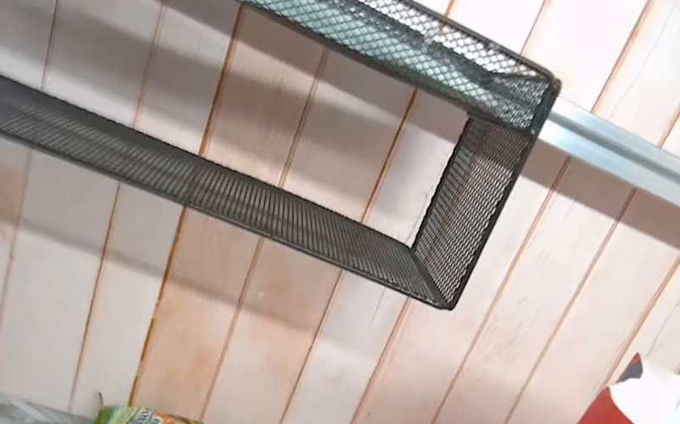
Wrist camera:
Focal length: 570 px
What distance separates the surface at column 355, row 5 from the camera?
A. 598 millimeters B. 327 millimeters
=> B
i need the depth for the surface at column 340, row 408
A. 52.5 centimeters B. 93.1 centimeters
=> A
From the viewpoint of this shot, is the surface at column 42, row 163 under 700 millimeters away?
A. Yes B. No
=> A
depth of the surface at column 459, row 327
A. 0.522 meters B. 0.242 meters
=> A
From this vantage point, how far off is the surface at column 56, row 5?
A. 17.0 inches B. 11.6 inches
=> A
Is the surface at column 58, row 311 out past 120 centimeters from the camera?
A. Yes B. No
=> B
